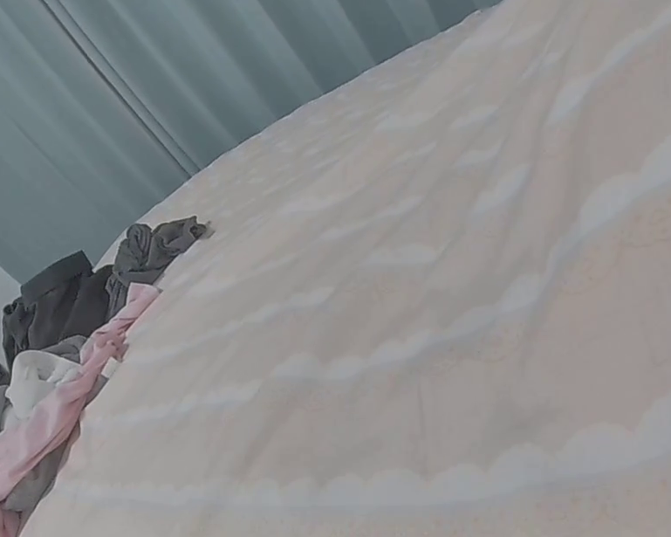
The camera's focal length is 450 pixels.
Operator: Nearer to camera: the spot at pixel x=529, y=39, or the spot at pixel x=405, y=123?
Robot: The spot at pixel x=529, y=39
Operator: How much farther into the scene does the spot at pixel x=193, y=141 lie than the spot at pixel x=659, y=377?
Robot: 1568 mm
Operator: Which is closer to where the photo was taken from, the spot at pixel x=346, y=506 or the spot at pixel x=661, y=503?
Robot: The spot at pixel x=661, y=503
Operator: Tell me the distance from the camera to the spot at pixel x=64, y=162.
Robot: 1868 mm
